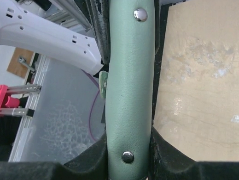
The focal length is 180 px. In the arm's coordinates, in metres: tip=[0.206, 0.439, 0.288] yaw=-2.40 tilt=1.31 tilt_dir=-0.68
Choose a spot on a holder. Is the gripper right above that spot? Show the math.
Holder: at (130, 87)
Where the gripper would land: (200, 157)
Offset right in the image ~ 0.029 m (measured in the arm's xy plane; from this camera angle, the point appears left of the landing spot)
Offset up in the image ~ 0.007 m
Image right, in the arm's axes = (cos(yaw), sin(yaw)) = (cos(-2.40), sin(-2.40)) = (-0.737, -0.675)
Image up, in the arm's axes = (-sin(yaw), cos(yaw)) = (0.675, -0.737)
Move = offset right * image right + offset up * image up = 0.029 * (-0.737, -0.675) + 0.007 * (0.675, -0.737) = (-0.017, -0.025) m
Target = tip + move = (0.206, 0.439) + (-0.017, -0.025) = (0.189, 0.414) m
Distance to move = sqrt((-0.017)**2 + (-0.025)**2) = 0.030 m
Lined up (within 0.02 m)? 0.030 >= 0.02, so no
